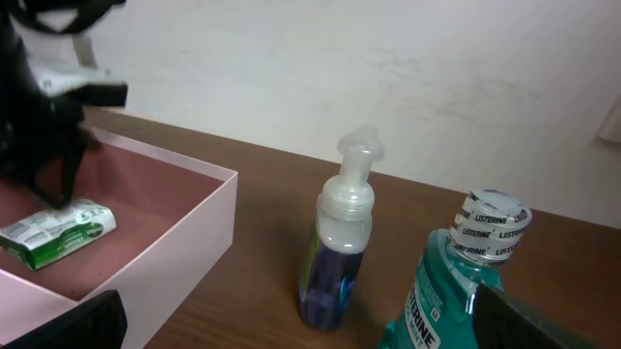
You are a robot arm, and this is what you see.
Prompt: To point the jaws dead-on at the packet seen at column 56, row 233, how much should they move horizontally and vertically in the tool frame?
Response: left 215 millimeters, down 99 millimeters

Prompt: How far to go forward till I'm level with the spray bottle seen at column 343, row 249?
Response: 137 millimeters

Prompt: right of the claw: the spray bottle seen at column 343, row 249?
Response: yes

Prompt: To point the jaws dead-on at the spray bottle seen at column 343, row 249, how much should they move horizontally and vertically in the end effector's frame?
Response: right 42 millimeters, down 77 millimeters

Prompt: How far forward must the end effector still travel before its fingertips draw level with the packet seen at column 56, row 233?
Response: 191 millimeters

